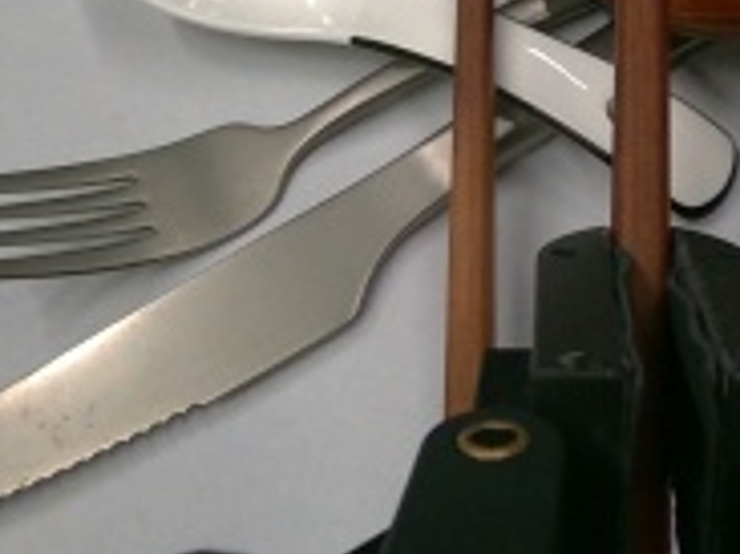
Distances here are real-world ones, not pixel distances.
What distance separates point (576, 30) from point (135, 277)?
3.43 inches

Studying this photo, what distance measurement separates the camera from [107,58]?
0.603ft

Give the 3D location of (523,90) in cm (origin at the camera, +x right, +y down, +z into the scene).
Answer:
(2.5, -3.1, 14.2)

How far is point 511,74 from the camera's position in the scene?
14.3 centimetres

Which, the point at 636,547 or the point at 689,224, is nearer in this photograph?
the point at 636,547

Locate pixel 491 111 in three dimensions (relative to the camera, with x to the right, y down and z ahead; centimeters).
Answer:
(1.9, -2.6, 13.8)

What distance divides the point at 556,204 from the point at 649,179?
5.4 cm

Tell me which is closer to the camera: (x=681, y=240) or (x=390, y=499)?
(x=681, y=240)

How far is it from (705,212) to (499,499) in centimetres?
9.2

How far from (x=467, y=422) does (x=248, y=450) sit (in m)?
0.08

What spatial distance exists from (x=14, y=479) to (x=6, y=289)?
0.119ft

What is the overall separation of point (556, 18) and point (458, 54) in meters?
0.03

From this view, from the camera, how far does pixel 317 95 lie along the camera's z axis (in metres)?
0.17

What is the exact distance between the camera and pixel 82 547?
0.14 metres

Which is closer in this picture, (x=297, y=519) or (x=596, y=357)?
(x=596, y=357)

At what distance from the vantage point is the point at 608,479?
0.07 m

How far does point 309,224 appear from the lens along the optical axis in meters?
0.15

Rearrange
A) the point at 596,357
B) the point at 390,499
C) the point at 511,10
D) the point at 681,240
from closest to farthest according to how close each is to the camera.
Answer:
the point at 596,357
the point at 681,240
the point at 390,499
the point at 511,10

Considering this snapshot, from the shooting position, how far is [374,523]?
13.1 centimetres

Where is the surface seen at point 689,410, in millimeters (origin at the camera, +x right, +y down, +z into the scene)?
(28, 12, 75)

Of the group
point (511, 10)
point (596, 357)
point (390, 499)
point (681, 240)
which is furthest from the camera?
point (511, 10)

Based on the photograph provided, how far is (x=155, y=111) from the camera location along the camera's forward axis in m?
0.17

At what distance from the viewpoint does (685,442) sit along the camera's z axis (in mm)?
75
